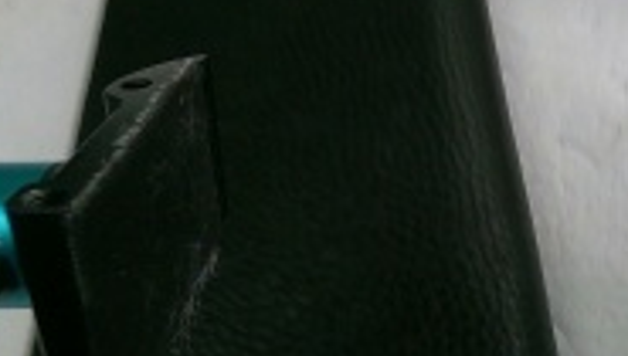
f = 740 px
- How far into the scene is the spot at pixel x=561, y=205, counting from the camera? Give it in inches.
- 5.7in
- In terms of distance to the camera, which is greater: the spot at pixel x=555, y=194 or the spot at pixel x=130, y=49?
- the spot at pixel x=130, y=49
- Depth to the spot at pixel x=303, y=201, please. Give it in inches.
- 5.6in
